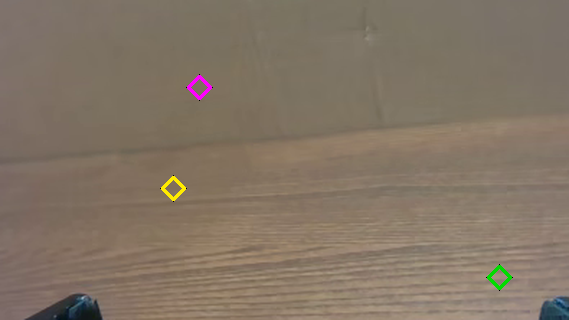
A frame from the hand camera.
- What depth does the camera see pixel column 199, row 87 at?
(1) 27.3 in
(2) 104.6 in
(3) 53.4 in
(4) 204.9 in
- (1)
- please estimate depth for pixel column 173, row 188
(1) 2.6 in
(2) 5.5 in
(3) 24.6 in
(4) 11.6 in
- (3)
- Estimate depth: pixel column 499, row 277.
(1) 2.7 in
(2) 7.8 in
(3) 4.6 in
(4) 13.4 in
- (4)
